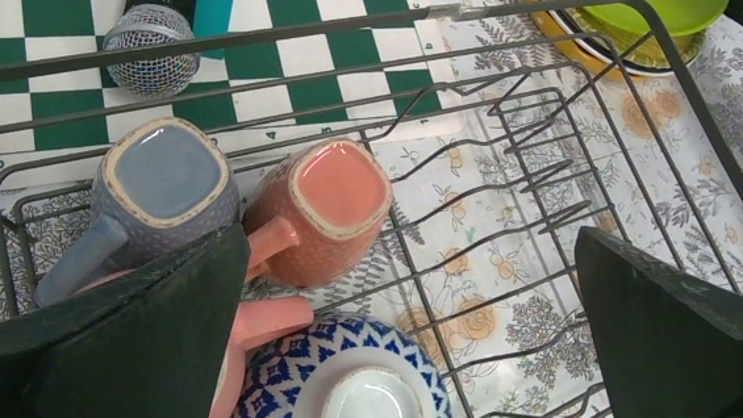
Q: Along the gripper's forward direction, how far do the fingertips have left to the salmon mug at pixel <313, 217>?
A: The approach-axis offset between the TCP and the salmon mug at pixel <313, 217> is 5.6cm.
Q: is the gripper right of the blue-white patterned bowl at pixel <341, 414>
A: yep
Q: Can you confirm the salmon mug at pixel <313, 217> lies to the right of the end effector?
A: nope
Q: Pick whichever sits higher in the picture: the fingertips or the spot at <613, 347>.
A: The fingertips are higher in the picture.
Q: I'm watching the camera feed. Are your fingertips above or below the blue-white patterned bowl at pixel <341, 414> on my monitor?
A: In the photo, the fingertips are above the blue-white patterned bowl at pixel <341, 414>.
